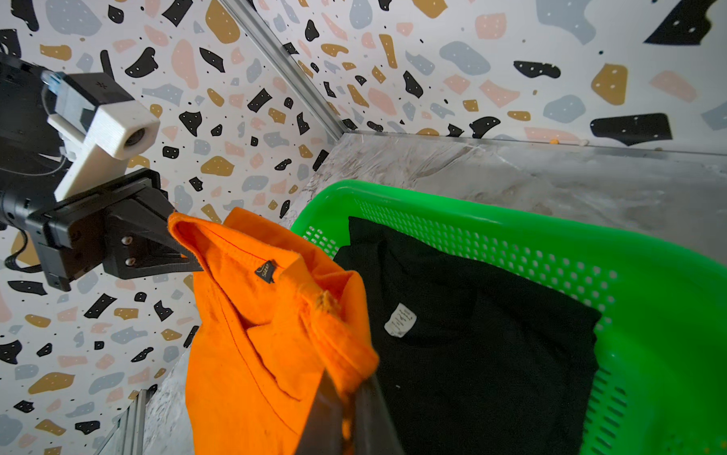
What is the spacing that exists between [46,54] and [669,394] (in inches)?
30.49

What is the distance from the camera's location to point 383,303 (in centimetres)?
29.4

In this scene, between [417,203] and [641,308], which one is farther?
[417,203]

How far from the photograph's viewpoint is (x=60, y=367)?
1.632 ft

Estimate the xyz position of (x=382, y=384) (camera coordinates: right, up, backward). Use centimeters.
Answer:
(1.6, -13.3, -25.1)

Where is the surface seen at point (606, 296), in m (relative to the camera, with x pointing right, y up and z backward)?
(0.148, -0.039, -0.174)

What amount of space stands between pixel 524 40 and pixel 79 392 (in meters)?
0.916

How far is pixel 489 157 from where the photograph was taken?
0.351 metres

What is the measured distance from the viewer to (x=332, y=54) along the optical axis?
1.521 ft

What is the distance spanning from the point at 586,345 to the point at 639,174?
166 mm

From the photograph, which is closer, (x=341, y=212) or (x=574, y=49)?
(x=574, y=49)

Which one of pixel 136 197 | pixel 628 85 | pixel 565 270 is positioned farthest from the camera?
pixel 628 85

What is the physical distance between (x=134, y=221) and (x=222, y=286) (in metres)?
0.090

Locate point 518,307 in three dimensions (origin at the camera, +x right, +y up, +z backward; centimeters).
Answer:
(11.2, -5.4, -20.4)

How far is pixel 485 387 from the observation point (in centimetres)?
20.5

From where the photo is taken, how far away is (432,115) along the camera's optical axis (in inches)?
16.94

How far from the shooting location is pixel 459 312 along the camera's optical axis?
0.236 metres

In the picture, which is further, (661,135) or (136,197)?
(661,135)

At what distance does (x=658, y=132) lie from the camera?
0.259 m

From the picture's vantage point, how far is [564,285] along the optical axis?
0.190m

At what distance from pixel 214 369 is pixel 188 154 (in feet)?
1.558

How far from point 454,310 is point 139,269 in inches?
10.49

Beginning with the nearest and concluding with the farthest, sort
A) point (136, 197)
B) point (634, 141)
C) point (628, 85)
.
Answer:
point (136, 197)
point (628, 85)
point (634, 141)
